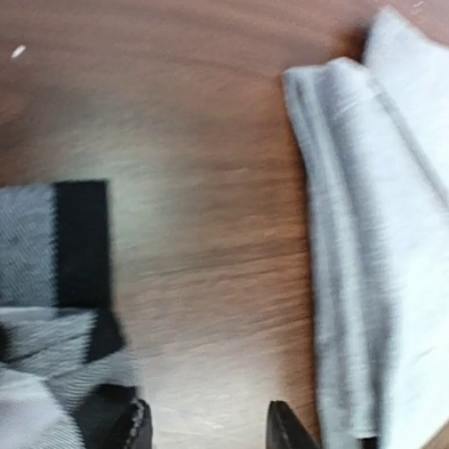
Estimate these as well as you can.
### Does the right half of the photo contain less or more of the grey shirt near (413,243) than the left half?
more

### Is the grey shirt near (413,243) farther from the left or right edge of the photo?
left

